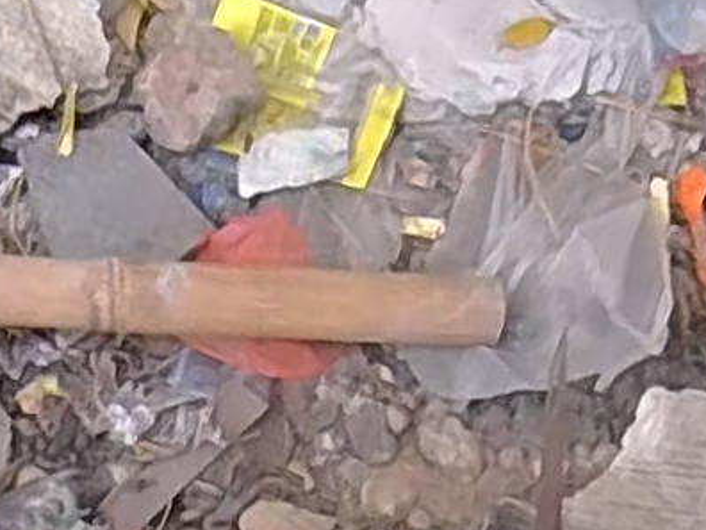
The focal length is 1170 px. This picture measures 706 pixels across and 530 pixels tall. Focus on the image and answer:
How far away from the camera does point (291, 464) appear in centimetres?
75.4

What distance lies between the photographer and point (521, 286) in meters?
0.801

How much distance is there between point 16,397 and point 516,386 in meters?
0.324

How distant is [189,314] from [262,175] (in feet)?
0.467

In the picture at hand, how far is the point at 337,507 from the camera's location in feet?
2.444

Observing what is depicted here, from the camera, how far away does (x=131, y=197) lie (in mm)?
803

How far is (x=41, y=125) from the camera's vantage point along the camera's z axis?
2.746 ft

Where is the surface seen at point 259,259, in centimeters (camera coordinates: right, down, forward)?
(-6.5, -0.3, 78.9)

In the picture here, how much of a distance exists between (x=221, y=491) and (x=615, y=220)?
0.321 meters

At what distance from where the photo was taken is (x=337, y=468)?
29.86 inches

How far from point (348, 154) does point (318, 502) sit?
248mm

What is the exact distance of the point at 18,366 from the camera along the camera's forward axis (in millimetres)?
752

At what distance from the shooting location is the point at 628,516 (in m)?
0.698

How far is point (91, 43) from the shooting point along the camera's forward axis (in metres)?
0.835

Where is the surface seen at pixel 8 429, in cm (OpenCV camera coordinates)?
(-22.4, 10.6, 73.0)

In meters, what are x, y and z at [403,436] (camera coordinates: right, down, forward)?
(0.031, 0.112, 0.769)
